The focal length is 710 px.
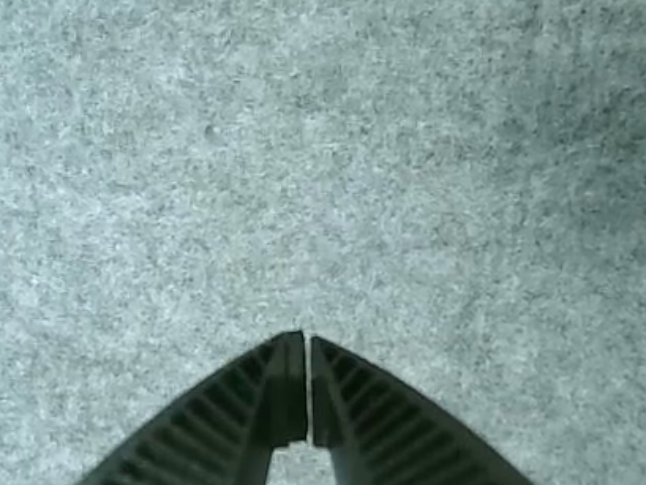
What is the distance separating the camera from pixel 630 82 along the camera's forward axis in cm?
19.7

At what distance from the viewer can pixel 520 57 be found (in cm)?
20.4

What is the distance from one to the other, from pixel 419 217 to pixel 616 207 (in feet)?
0.186

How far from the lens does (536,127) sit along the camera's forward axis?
205 millimetres

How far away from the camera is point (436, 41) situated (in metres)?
0.209

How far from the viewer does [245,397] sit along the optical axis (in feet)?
0.387

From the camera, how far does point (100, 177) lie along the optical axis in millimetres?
243

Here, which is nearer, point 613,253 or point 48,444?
point 613,253

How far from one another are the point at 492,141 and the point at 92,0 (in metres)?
0.138

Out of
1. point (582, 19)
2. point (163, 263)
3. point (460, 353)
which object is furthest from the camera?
point (163, 263)

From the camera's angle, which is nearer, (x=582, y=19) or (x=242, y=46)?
(x=582, y=19)

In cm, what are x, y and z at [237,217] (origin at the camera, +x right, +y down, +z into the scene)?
(-2.8, -0.8, 23.2)

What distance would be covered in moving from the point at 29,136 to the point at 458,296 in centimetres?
15.5

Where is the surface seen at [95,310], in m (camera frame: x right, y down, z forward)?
(-0.079, 0.023, 0.250)

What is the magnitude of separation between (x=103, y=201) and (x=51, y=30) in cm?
5.9

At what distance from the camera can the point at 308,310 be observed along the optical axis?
0.230 metres

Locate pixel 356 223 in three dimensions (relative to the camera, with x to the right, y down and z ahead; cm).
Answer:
(1.0, -0.6, 22.2)

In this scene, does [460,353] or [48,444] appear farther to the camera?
[48,444]

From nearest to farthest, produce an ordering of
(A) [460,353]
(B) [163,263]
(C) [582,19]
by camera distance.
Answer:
(C) [582,19], (A) [460,353], (B) [163,263]

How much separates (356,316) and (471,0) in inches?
4.00

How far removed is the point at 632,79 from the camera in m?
0.197

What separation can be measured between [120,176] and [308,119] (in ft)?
0.223

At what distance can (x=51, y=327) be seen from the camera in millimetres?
256
